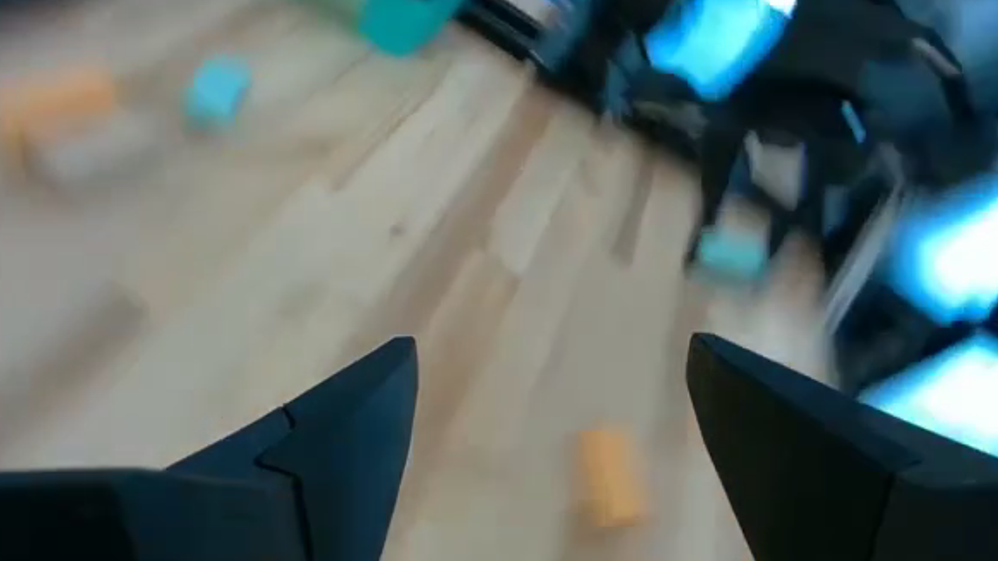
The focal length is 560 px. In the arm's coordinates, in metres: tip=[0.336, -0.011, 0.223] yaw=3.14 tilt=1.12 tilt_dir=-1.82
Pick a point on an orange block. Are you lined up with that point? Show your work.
Orange block: pixel (607, 457)
Spot straight below the gripper: below the image
Gap right in the image: about 0.171 m
Gap up in the image: about 0.085 m
Image right, in the arm's axes = (cos(yaw), sin(yaw)) = (cos(3.14), sin(3.14)) = (-1.000, 0.002)
Image up, in the arm's axes = (-sin(yaw), cos(yaw)) = (-0.002, -1.000)
Move = gap right * image right + gap up * image up = 0.171 * (-1.000, 0.002) + 0.085 * (-0.002, -1.000) = (-0.171, -0.085) m
Target = tip + move = (0.336, -0.011) + (-0.171, -0.085) = (0.165, -0.096) m
Distance to move = sqrt((-0.171)^2 + (-0.085)^2) = 0.191 m
Lined up (within 0.02 m)? 0.191 >= 0.02, so no
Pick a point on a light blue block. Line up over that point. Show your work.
Light blue block: pixel (223, 78)
Spot straight below the gripper: below the image
Gap right in the image: about -0.140 m
Gap up in the image: about 0.321 m
Image right, in the arm's axes = (cos(yaw), sin(yaw)) = (cos(3.14), sin(3.14)) = (-1.000, 0.002)
Image up, in the arm's axes = (-sin(yaw), cos(yaw)) = (-0.002, -1.000)
Move = gap right * image right + gap up * image up = -0.140 * (-1.000, 0.002) + 0.321 * (-0.002, -1.000) = (0.139, -0.321) m
Target = tip + move = (0.336, -0.011) + (0.139, -0.321) = (0.475, -0.332) m
Distance to move = sqrt(0.139^2 + (-0.321)^2) = 0.350 m
Lined up already (within 0.02 m)? 0.350 >= 0.02, so no
